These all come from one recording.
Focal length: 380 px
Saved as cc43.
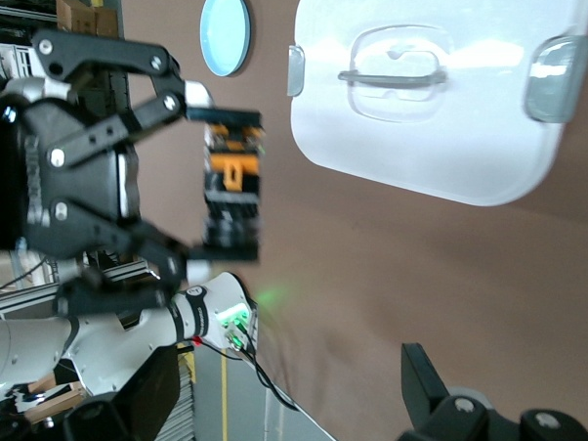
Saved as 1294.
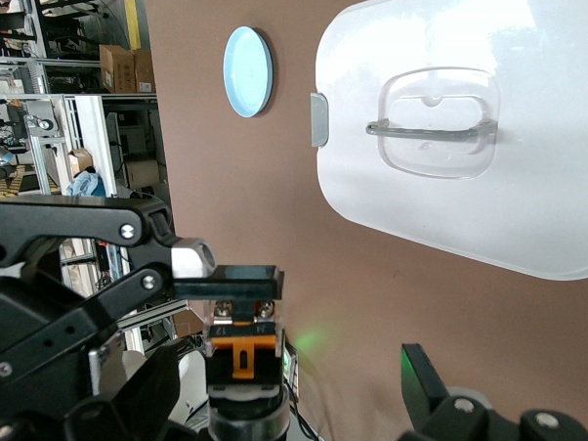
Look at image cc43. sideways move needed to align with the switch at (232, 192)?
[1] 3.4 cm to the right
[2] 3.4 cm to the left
2
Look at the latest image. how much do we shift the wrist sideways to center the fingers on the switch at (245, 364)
1.5 cm to the left
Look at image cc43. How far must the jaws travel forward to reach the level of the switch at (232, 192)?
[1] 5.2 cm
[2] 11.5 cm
1
